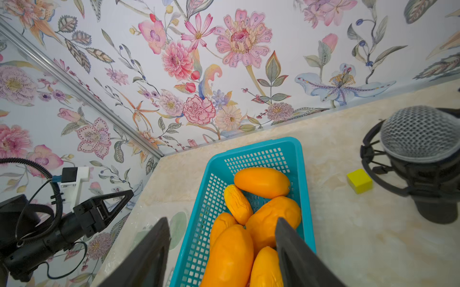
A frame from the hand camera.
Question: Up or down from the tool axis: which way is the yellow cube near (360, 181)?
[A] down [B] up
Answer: A

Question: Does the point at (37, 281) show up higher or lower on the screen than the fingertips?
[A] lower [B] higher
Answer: A

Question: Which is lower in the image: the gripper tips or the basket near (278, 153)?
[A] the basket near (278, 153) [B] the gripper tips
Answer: B

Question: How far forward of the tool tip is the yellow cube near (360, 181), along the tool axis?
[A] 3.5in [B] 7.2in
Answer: B

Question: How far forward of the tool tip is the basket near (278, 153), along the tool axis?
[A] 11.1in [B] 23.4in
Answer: A

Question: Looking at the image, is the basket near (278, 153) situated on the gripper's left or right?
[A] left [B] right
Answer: B

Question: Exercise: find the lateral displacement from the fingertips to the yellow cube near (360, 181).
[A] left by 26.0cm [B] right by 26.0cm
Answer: B

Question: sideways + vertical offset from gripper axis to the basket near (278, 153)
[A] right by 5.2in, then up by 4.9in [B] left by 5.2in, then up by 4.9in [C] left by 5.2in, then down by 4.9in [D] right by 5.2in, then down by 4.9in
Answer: D

